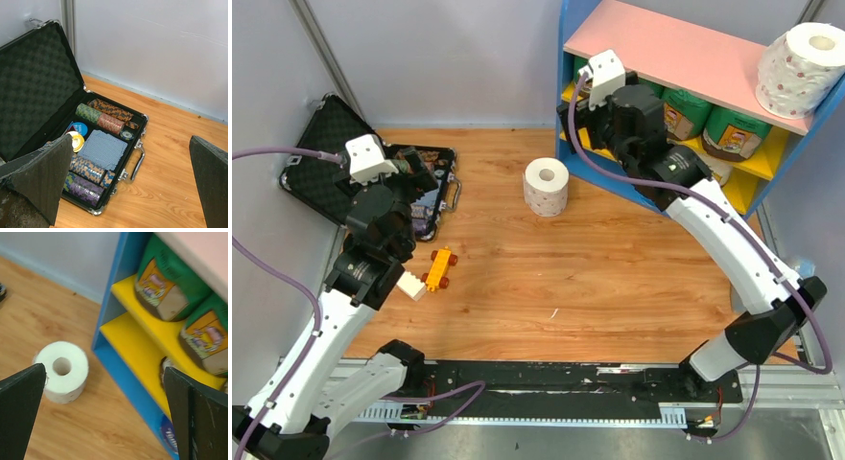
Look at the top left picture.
The range from the camera to the open black poker chip case at <12, 85> is 42.4 cm.
